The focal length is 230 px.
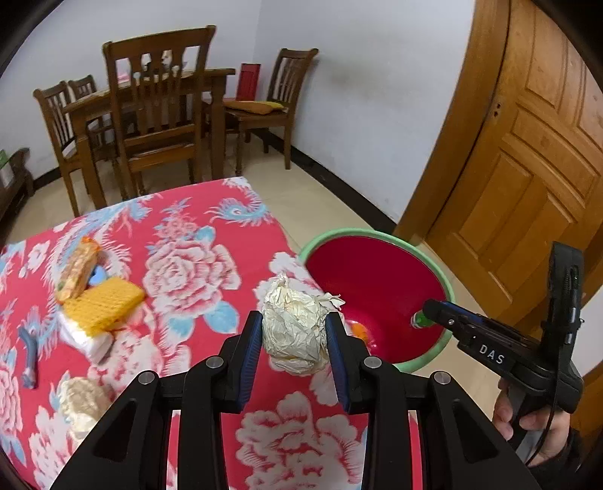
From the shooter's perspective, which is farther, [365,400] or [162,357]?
[162,357]

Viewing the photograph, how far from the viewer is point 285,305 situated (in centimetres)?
11.4

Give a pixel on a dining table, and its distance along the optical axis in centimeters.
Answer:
(217, 129), 102.5 centimeters

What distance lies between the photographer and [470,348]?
0.12m

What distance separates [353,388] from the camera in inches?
2.70

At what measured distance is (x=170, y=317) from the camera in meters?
0.21

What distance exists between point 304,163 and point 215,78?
97.5 centimetres

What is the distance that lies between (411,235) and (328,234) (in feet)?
3.03

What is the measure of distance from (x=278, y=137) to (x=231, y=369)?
80.45 inches

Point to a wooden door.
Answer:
(528, 151)

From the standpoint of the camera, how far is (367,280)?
45.5 centimetres

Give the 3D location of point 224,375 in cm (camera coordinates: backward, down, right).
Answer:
(-7.3, 4.2, -2.6)

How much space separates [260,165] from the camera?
165.8 cm

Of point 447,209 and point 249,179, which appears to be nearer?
point 447,209

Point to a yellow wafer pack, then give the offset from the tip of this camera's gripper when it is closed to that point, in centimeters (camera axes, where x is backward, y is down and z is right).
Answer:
(104, 302), offset (-4.0, 0.9, -19.1)

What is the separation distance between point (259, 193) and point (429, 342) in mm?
1293

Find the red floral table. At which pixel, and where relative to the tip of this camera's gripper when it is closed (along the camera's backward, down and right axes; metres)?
(189, 271), offset (-0.119, -0.018, -0.124)

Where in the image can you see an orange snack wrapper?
[77,270]

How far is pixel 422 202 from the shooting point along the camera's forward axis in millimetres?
973

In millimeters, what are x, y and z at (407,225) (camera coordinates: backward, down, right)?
(-1082, -166, 568)

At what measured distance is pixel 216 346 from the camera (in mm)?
196

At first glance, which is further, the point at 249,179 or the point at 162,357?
the point at 249,179

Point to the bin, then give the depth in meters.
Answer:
[449, 287], 0.302 meters
